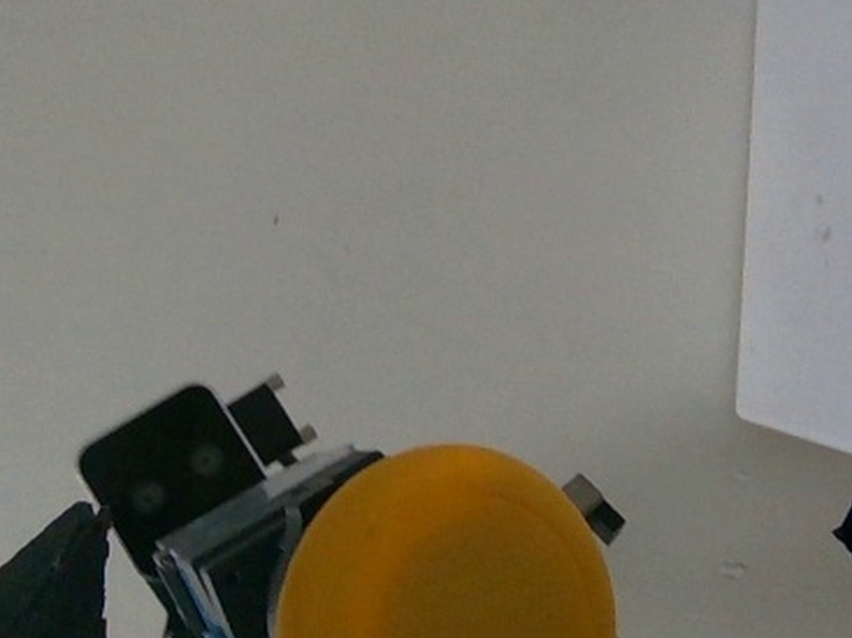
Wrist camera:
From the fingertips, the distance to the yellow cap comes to 13 millimeters.
